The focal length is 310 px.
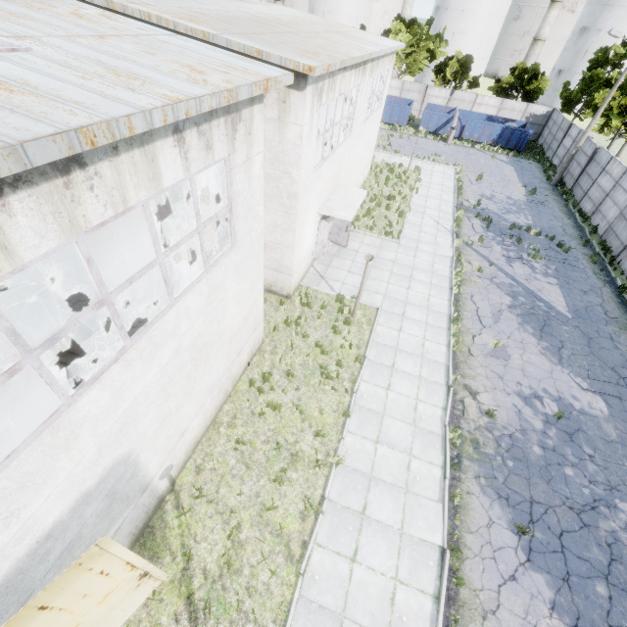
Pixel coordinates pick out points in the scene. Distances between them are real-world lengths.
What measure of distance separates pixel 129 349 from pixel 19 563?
10.1 ft

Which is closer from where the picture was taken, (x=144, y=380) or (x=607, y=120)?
(x=144, y=380)

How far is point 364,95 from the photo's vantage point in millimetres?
15164

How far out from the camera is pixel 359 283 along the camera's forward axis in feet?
49.0

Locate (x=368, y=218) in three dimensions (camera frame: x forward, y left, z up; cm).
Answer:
(1980, -350, 597)

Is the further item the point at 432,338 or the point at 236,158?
the point at 432,338

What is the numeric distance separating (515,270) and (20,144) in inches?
787

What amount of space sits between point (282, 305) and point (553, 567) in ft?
36.7

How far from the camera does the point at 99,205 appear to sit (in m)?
3.71

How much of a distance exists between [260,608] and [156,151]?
874cm

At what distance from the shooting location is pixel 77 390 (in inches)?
171

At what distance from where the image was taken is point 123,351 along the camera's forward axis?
494 cm

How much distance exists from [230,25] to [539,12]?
11082 cm

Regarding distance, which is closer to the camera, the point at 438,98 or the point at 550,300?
the point at 550,300

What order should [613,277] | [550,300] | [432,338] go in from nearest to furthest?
[432,338]
[550,300]
[613,277]

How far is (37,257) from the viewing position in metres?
3.29

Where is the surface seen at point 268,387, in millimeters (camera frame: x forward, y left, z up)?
(10406, 1480, -2455)

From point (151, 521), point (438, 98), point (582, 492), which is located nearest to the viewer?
point (151, 521)

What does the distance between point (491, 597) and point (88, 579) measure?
26.9 ft

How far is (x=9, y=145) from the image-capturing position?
2.42 meters

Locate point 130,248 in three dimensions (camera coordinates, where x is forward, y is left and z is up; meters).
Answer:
(10.59, 6.17, 2.20)

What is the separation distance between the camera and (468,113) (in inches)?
1484

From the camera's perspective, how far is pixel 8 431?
846 centimetres
